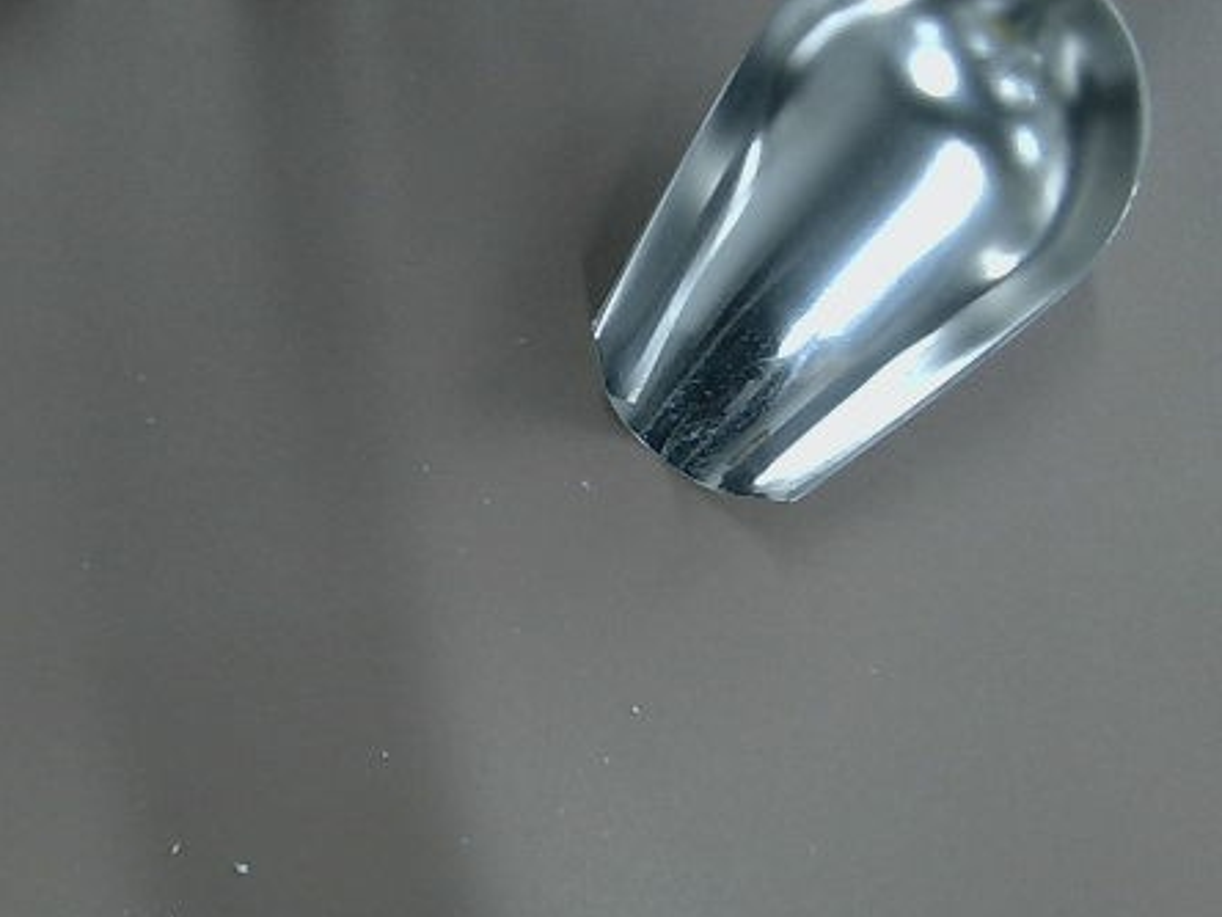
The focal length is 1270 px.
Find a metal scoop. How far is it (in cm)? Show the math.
Position in the image: (915, 161)
Endpoints: (757, 39), (1085, 267)
Size in the image = sqrt((1085 - 757)^2 + (267 - 39)^2) = 399 px
True size: about 10.0 cm
Depth = focal length * true size / size in the image = 1270 * 10.0 / 399 = 31.8 cm
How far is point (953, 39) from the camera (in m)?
0.319
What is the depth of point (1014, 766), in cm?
35.1
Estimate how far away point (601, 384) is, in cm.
35.2
